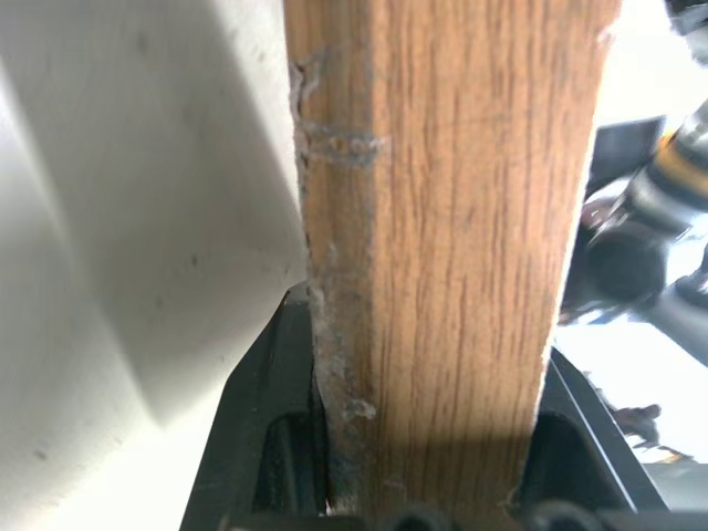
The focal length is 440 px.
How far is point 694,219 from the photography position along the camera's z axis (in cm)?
27.2

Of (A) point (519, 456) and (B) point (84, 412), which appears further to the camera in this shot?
(B) point (84, 412)

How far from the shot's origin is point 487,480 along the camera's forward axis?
0.058 m

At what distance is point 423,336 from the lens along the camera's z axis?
0.164ft

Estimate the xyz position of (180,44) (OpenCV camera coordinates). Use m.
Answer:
(-0.043, -0.055, 0.107)

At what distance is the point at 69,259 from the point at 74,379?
0.023 m

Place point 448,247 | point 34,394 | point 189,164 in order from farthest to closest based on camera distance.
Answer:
point 189,164
point 34,394
point 448,247

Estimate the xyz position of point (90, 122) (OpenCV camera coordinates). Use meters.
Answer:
(-0.053, -0.029, 0.086)

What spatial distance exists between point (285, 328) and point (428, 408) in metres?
0.029

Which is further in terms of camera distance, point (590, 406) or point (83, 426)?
point (83, 426)

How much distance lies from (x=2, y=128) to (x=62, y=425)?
5.4 cm

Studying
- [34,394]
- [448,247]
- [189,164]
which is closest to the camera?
[448,247]

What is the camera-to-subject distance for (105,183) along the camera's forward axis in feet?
0.289

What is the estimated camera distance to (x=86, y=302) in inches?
3.32

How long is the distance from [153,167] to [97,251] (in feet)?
0.075

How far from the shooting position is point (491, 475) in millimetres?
58

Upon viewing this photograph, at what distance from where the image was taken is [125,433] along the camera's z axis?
0.090m

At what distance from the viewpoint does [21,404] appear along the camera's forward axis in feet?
0.244

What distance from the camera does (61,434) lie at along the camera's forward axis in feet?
0.262

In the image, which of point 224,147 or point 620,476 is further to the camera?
point 224,147

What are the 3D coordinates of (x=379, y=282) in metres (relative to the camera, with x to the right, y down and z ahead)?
(0.003, 0.002, 0.048)

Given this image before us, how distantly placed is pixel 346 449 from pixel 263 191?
0.088 m
